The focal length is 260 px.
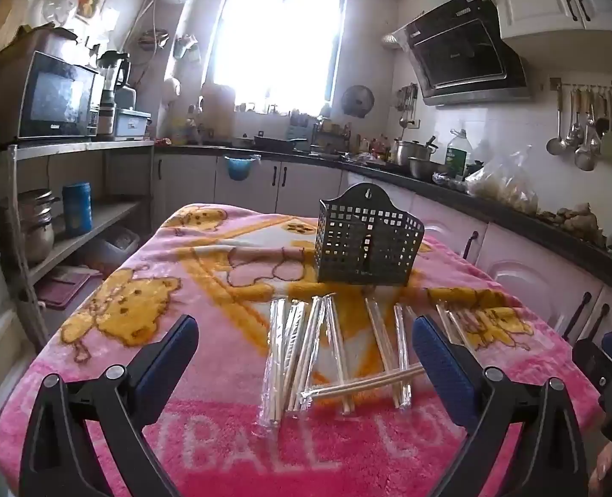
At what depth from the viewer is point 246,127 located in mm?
1967

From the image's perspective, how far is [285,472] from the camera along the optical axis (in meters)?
0.136

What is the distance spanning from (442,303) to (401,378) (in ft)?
0.672

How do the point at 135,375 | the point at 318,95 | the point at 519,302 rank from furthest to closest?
1. the point at 318,95
2. the point at 519,302
3. the point at 135,375

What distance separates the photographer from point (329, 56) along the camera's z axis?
1915 mm

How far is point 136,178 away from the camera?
1395 mm

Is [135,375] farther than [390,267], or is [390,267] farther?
[390,267]

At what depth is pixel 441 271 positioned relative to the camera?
1.775 feet

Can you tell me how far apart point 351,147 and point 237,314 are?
2.035 metres

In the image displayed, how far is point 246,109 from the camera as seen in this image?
1929mm

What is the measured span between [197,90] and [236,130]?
0.498 m

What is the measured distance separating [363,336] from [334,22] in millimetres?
2695

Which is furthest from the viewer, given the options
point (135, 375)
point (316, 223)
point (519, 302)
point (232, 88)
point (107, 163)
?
point (232, 88)

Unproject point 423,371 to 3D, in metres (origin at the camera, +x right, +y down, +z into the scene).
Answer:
(0.129, 0.136, 0.246)

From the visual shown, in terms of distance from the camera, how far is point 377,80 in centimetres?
196.8

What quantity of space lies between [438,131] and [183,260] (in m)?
1.747

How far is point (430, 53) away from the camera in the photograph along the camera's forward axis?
1139 mm

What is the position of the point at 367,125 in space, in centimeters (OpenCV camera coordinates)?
(54.2, -107.9, 209.5)

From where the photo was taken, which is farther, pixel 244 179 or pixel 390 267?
pixel 244 179

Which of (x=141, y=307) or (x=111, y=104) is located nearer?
(x=141, y=307)

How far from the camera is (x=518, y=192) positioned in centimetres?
57.9

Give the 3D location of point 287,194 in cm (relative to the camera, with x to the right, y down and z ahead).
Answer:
(-11.8, -34.7, 167.4)

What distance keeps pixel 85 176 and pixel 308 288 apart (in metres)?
1.578
